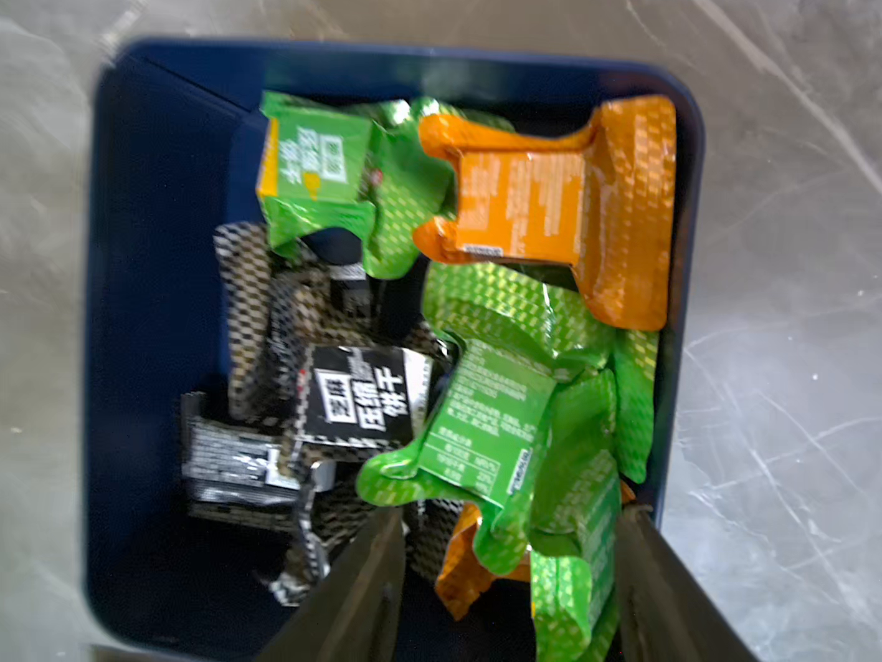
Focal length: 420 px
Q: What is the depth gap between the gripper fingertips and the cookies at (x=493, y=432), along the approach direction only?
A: Still 39 mm.
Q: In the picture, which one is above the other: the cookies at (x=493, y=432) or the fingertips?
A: The cookies at (x=493, y=432) appears above the fingertips in the picture.
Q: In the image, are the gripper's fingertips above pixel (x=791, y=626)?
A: Yes.
